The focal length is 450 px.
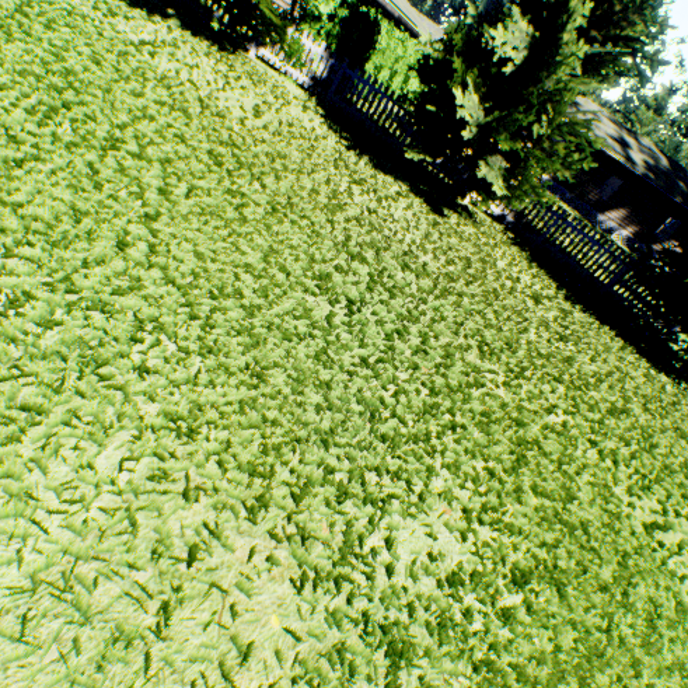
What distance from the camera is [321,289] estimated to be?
489cm

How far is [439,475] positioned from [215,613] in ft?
6.62

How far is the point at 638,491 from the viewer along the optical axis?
502 cm

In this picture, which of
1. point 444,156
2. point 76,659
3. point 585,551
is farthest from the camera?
point 444,156

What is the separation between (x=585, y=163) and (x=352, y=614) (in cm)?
1043

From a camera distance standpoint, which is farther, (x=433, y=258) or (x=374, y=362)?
(x=433, y=258)

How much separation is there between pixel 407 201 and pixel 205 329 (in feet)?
23.1

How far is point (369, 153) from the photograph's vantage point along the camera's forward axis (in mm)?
11073

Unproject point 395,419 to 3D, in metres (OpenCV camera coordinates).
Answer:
(0.46, 0.64, 3.87)

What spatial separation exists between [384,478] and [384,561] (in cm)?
66

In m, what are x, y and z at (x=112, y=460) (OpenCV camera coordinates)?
(-1.23, 0.62, 2.55)

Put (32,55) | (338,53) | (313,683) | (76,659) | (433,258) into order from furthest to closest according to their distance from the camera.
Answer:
(338,53), (433,258), (32,55), (313,683), (76,659)

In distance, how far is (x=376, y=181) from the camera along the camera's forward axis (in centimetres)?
929

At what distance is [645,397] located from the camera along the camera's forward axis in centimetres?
762

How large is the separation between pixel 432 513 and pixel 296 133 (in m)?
7.91

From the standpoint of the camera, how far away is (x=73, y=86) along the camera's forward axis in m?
5.40

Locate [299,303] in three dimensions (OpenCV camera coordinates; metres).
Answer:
(-0.42, -0.41, 4.43)

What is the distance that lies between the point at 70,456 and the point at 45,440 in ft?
0.49

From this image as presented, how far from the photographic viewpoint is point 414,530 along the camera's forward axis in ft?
10.3

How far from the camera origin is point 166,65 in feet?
26.2

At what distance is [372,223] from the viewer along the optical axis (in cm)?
722

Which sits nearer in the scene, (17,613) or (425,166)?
(17,613)

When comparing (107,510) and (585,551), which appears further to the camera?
(585,551)
